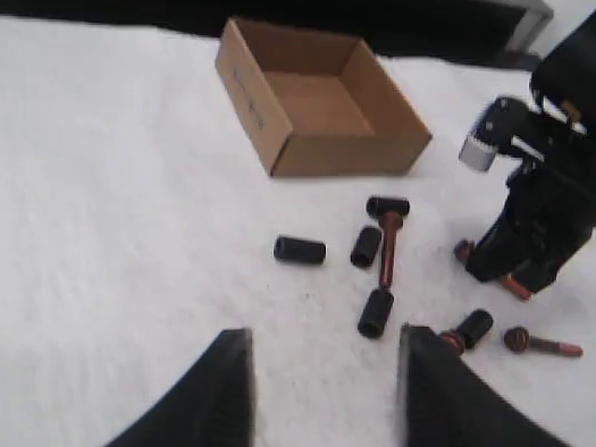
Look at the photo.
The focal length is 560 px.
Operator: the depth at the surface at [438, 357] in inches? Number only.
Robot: 3.9
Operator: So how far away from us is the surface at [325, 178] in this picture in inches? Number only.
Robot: 16.4
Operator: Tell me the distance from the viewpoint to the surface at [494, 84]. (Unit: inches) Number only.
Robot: 24.7
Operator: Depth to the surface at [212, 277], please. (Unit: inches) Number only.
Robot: 12.6
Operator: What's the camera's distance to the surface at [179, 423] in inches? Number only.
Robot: 3.2
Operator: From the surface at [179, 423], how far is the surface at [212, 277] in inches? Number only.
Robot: 9.5
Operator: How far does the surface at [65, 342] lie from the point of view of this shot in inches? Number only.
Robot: 10.7
